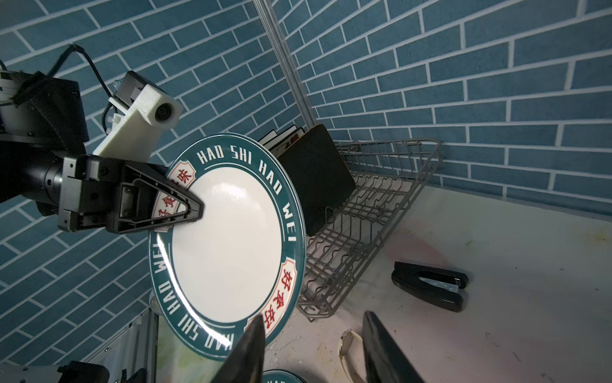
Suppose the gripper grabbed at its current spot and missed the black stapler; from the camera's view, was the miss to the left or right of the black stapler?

Left.

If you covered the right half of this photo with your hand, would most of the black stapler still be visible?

No.

